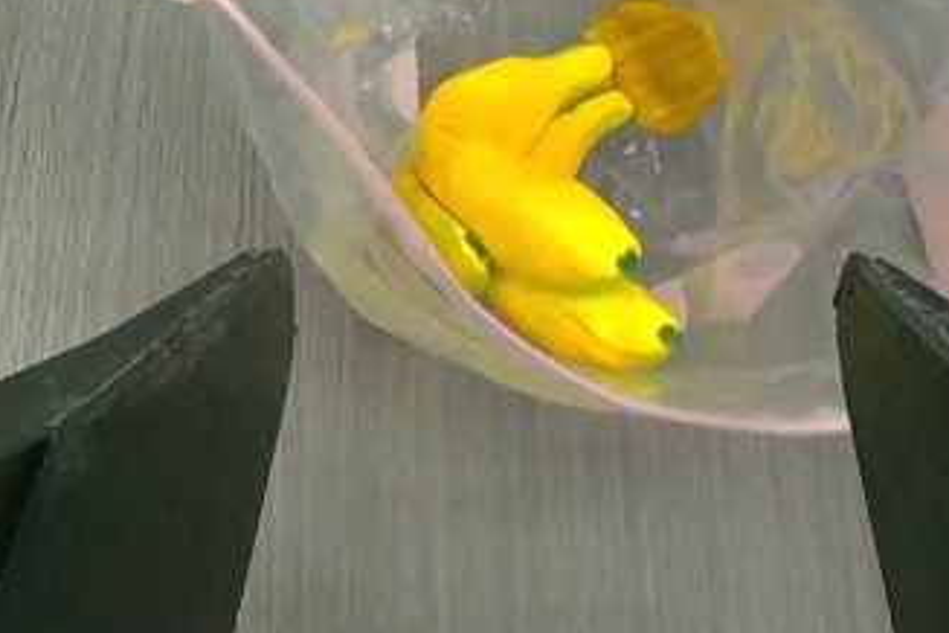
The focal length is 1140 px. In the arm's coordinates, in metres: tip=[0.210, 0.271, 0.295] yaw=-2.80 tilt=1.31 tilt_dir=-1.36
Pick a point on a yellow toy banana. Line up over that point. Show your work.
Yellow toy banana: at (613, 326)
Where the gripper would land: (199, 496)
Error right in the picture ≈ 0.088 m
Error up in the picture ≈ 0.040 m
Picture right, in the arm's axes = (cos(yaw), sin(yaw)) = (cos(-2.80), sin(-2.80)) = (-0.942, -0.335)
Picture up, in the arm's axes = (-sin(yaw), cos(yaw)) = (0.335, -0.942)
Move = error right * picture right + error up * picture up = 0.088 * (-0.942, -0.335) + 0.040 * (0.335, -0.942) = (-0.069, -0.067) m
Target = tip + move = (0.210, 0.271) + (-0.069, -0.067) = (0.141, 0.204) m
Distance to move = sqrt((-0.069)^2 + (-0.067)^2) = 0.096 m
Lined up to begin with (within 0.02 m)? 0.096 >= 0.02, so no
